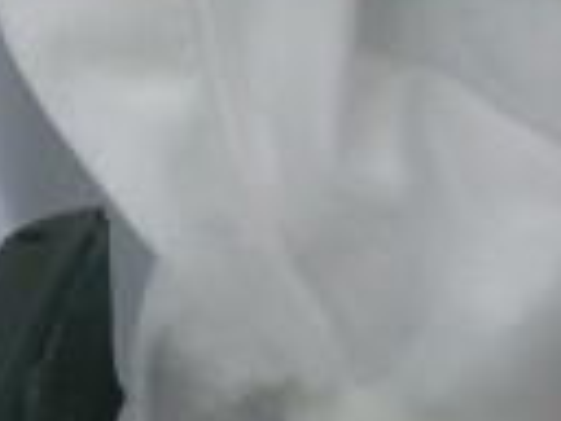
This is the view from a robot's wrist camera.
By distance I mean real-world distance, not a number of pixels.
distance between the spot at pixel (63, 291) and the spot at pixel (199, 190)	4.3 centimetres
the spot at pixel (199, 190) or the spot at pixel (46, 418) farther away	the spot at pixel (199, 190)
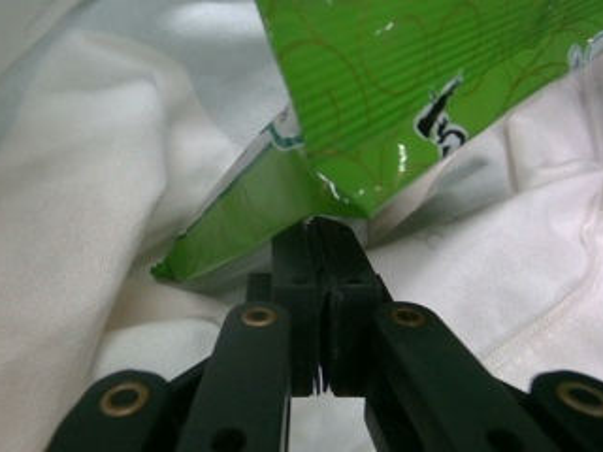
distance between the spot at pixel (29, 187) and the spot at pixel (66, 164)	1.2 centimetres
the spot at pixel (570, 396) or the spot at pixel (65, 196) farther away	the spot at pixel (65, 196)
